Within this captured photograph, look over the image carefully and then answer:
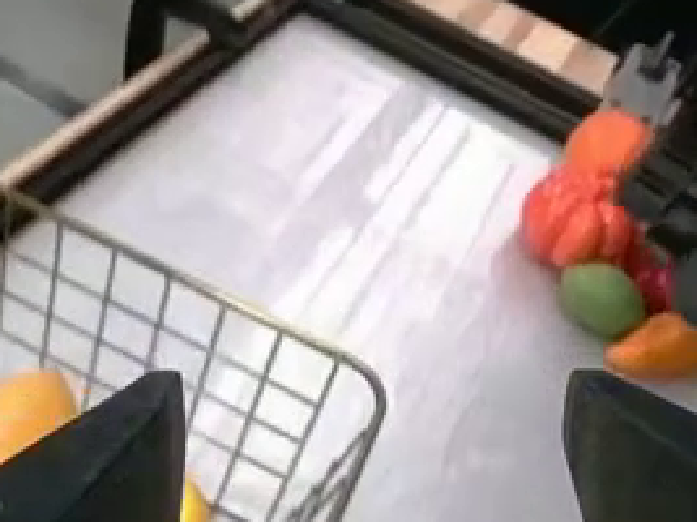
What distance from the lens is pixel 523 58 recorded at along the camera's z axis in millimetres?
800

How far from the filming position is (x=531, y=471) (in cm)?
51.3

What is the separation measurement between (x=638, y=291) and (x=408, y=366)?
17.9 cm

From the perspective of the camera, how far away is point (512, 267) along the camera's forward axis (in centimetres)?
62.7

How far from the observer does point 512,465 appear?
0.51m

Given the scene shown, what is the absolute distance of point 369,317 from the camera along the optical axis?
0.56 meters

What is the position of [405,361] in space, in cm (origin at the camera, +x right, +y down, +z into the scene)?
(3.5, 6.4, 54.3)

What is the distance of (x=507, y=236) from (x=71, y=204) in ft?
1.05

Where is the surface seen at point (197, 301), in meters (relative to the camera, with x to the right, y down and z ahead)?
(-0.097, 0.026, 0.531)

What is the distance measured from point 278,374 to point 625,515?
16.90 inches

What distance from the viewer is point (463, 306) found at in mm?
588

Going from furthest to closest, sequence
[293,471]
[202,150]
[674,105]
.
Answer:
1. [674,105]
2. [202,150]
3. [293,471]

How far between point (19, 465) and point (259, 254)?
497 mm

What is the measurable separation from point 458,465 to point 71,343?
0.24 m

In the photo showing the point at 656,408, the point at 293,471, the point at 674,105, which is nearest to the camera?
the point at 656,408

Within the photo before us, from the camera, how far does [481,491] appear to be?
0.49 m

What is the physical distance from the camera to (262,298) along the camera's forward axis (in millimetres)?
546

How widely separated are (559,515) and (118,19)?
6.408ft

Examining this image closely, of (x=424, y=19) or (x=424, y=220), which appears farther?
(x=424, y=19)

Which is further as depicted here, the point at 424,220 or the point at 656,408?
the point at 424,220

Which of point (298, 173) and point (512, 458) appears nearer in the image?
point (512, 458)

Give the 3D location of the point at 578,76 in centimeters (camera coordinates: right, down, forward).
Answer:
(21.5, -17.3, 81.3)

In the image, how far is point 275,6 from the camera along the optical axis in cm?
75.0
